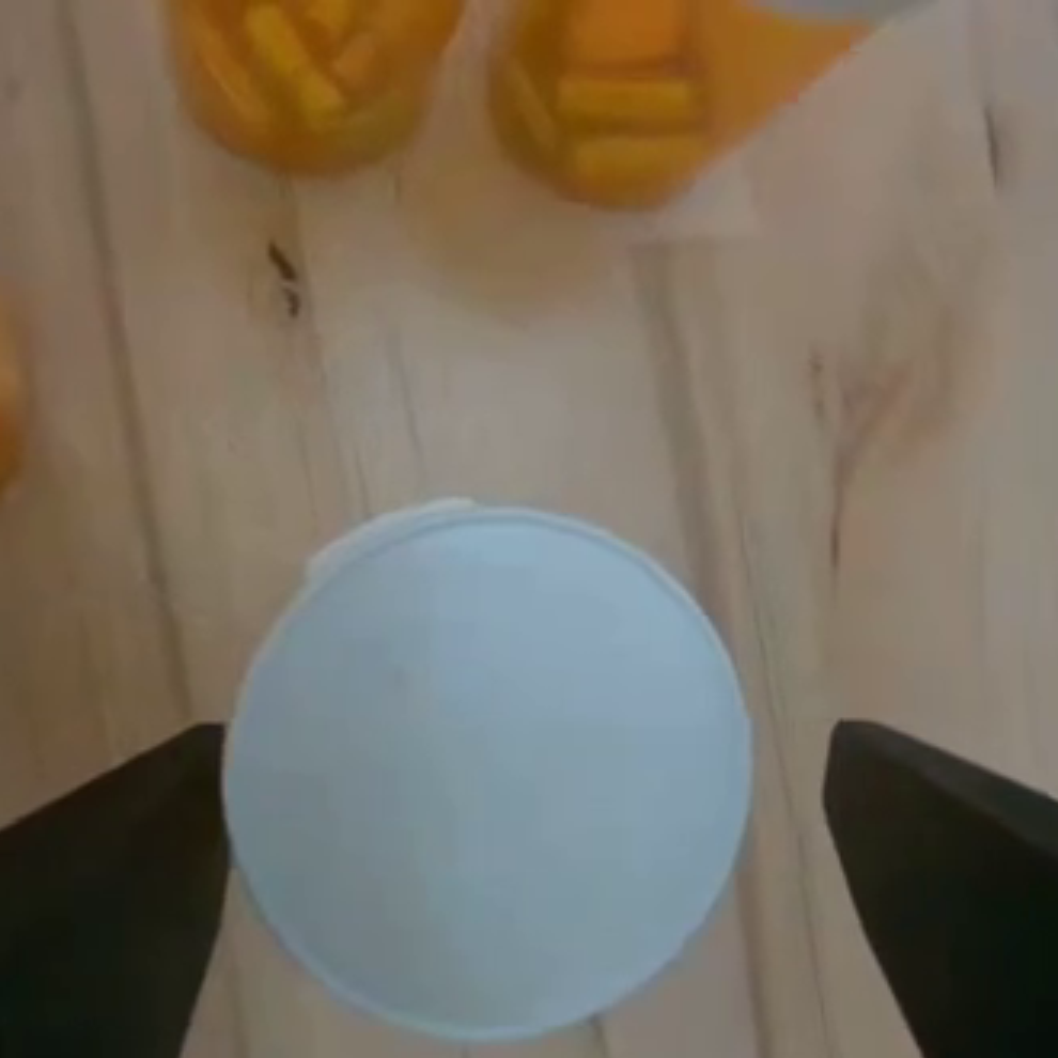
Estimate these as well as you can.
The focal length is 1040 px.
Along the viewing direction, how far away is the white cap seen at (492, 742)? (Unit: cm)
8.3cm
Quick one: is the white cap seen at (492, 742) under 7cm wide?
yep
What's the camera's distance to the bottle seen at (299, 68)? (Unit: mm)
136mm
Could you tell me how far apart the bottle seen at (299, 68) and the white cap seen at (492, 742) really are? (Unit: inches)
3.9in
